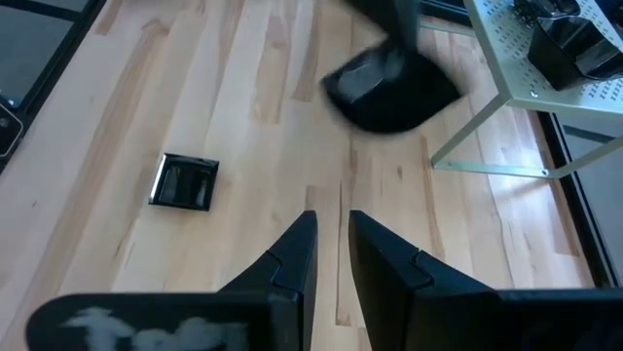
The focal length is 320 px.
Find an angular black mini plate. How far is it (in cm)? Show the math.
Location: (182, 188)
Edges: (156, 178), (213, 187)
Span in the image = √((213 − 156)² + (187 − 178)²) = 58 px
True span ≈ 6.1 cm
Depth = focal length × true span / span in the image = 320 × 6.1 / 58 = 33.7 cm
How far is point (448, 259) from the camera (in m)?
0.389
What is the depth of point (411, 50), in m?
0.244
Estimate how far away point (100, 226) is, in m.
0.319
